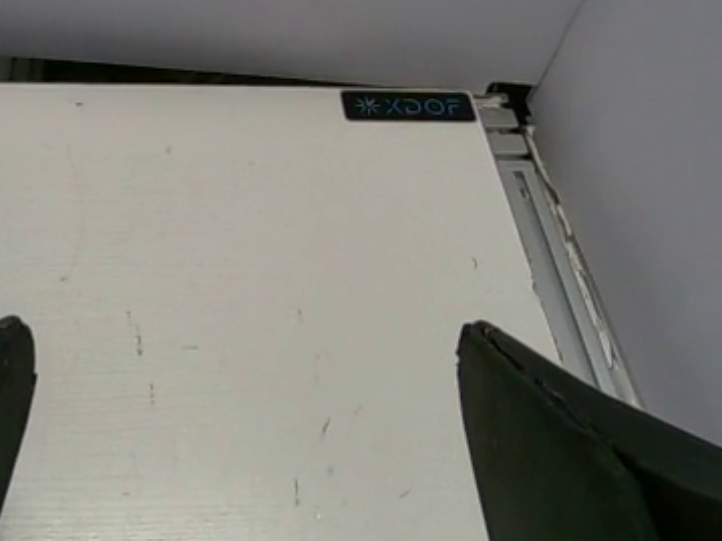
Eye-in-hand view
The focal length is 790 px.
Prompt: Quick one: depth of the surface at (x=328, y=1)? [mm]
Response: 596 mm

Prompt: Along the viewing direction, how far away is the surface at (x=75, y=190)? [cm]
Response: 54 cm

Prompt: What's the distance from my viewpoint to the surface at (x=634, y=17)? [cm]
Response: 56 cm

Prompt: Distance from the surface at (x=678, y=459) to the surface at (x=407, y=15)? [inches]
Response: 22 in

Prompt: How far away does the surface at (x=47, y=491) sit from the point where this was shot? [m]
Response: 0.42 m

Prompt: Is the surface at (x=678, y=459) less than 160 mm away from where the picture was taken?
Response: yes

